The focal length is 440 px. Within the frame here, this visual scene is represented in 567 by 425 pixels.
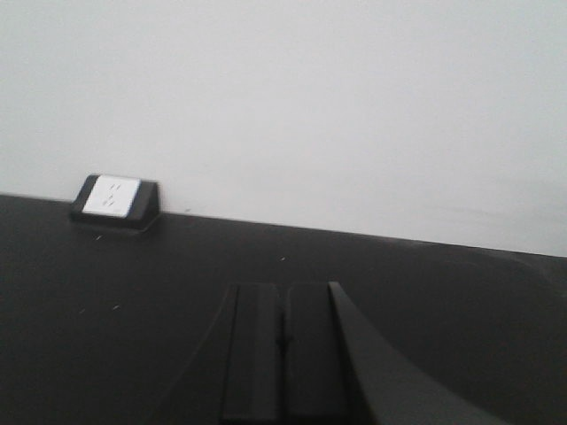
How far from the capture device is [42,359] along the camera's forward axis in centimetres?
53.4

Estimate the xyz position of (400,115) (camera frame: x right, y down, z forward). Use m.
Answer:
(0.202, -0.143, 0.759)

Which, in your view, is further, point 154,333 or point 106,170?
point 106,170

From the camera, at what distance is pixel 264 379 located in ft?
0.273

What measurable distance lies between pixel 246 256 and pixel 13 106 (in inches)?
21.57

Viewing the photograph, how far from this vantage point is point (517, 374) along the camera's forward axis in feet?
1.772

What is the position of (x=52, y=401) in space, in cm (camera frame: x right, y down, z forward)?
(-24.5, 21.6, 46.9)

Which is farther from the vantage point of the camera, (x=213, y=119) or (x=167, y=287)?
(x=213, y=119)

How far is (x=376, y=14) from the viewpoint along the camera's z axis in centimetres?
69.4

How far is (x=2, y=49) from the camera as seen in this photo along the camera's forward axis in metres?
0.813

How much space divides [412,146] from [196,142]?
1.318 feet

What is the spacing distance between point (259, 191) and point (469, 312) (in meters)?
0.432

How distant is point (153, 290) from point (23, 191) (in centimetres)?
48.2

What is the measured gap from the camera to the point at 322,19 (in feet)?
2.327

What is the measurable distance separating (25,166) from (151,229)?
0.320 metres

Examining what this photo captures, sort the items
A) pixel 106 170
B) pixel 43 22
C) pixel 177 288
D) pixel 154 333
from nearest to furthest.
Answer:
pixel 154 333, pixel 177 288, pixel 43 22, pixel 106 170

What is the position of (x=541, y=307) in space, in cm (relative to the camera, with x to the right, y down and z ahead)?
(39.5, 16.8, 67.9)

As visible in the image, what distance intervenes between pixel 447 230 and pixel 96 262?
0.637 meters

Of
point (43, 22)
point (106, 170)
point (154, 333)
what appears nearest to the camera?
point (154, 333)

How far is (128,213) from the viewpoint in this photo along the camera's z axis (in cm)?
84.8

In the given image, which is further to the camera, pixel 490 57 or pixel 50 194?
pixel 50 194

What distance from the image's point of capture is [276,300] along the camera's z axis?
0.359 ft

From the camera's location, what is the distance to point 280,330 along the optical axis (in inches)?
3.94
